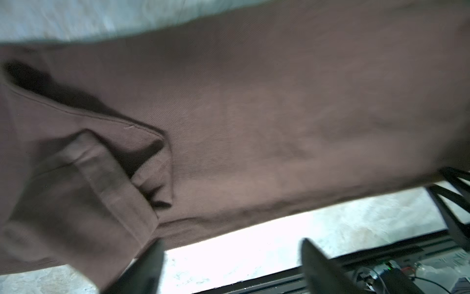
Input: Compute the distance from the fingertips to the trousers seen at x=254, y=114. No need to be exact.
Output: 129 millimeters.
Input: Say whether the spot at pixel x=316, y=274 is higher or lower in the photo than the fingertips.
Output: Lower.
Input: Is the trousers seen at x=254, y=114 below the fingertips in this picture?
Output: No.
